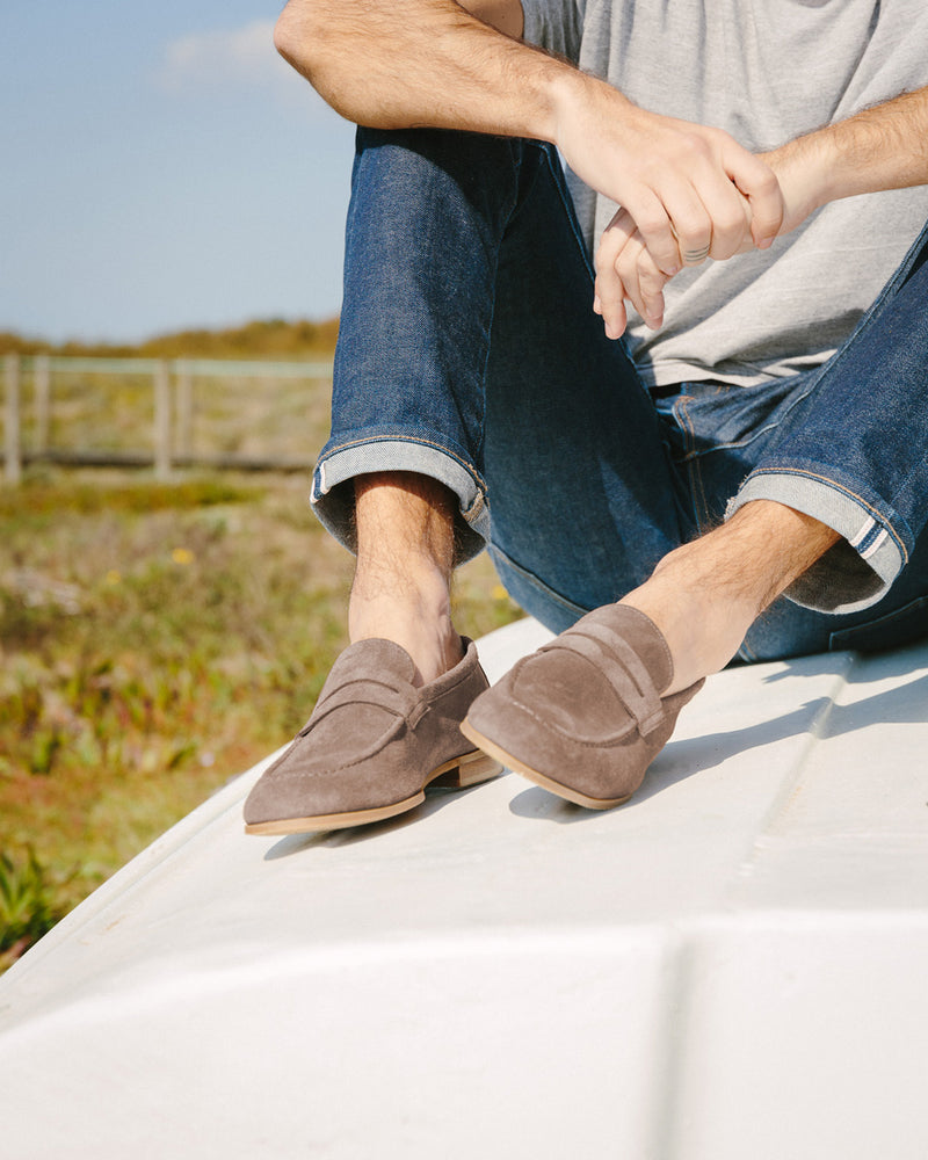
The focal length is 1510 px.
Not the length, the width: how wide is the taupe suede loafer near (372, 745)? roughly 0.115 metres
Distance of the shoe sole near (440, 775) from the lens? roughly 1.187 metres
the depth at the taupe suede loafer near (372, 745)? roughly 1.089 metres
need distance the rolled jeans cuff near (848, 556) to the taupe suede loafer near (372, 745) roughly 0.419 metres
